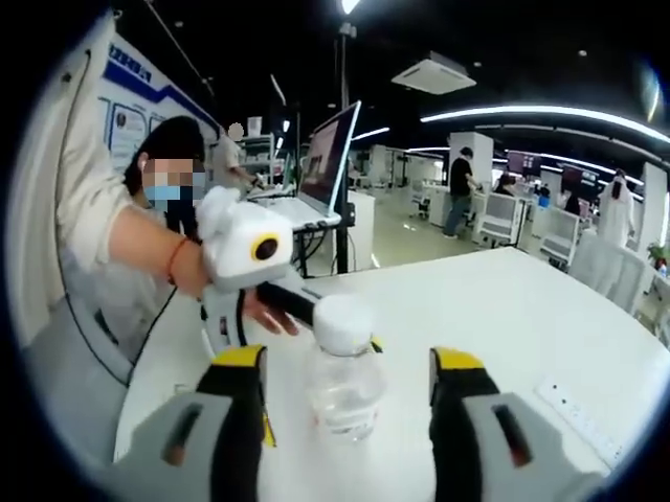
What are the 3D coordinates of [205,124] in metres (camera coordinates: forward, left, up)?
(3.009, 2.638, 2.464)

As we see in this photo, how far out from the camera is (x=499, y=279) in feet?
1.60

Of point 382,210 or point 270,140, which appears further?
point 382,210

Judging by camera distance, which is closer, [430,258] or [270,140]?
[430,258]

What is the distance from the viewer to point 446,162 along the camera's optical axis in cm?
505.0

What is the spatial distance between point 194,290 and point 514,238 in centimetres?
300.6

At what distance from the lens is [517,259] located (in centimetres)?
61.4

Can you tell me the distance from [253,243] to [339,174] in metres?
0.28

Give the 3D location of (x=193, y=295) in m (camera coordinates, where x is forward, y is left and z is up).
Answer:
(0.192, 0.162, -0.044)

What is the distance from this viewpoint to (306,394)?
0.23 meters

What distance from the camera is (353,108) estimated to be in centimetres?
36.8

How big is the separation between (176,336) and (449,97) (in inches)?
192.81

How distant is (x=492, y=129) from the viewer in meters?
4.03

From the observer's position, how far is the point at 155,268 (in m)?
0.18

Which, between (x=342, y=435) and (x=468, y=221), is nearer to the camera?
(x=342, y=435)

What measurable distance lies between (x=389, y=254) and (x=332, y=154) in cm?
225.0

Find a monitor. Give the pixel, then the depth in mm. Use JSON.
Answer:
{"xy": [330, 157], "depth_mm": 451}

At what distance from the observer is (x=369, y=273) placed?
53.7 cm
